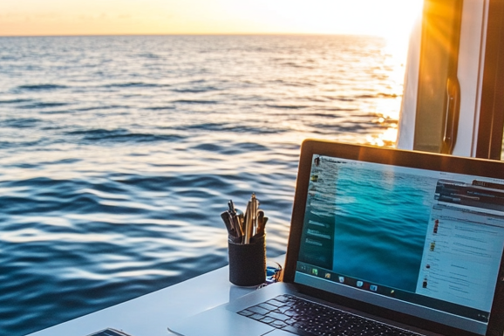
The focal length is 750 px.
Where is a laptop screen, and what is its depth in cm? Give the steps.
Position in the image: (406, 237)
Opposite edges: (305, 216), (500, 259)
Apparent size = √((500 − 305)² + (259 − 216)²) = 200 px
Real size ≈ 27.1 cm
Distance from the camera = focal length × real size / apparent size = 750 × 27.1 / 200 = 101.6 cm
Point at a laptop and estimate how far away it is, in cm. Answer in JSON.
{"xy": [383, 277], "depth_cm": 105.2}
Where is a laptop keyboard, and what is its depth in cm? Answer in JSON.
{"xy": [351, 332], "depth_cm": 98.5}
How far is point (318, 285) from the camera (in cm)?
111.5
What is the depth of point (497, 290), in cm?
94.9
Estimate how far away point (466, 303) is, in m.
0.97
